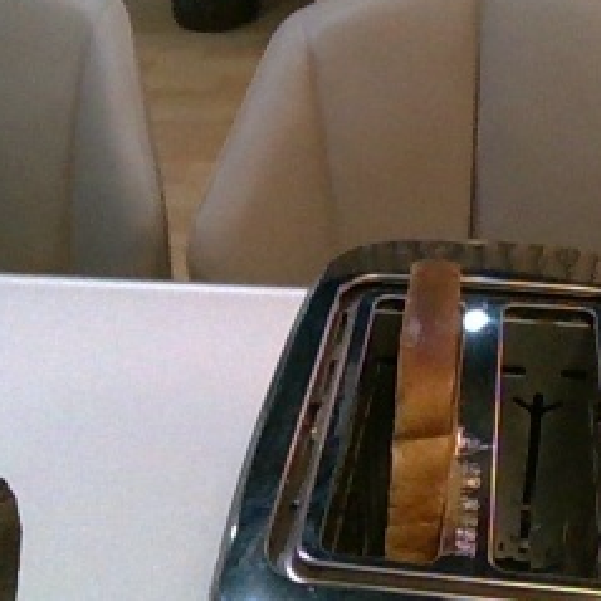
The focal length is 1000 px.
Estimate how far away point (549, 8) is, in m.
0.876
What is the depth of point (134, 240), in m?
0.884
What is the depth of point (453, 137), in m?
0.894
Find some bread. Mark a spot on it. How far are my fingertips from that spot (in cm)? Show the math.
Where the fingertips would meet: pixel (426, 520), depth ≈ 10.0 cm
Bread: pixel (428, 345), depth ≈ 33.0 cm
Ahead = object depth - fingertip depth = 33.0 - 10.0 = 23.0 cm
Right of the fingertips ≈ 1.9 cm
Down from the fingertips ≈ -0.6 cm
Straight-line distance = √(ahead² + right² + down²) = √(23.0² + 1.9² + (-0.6)²) = 23.1 cm
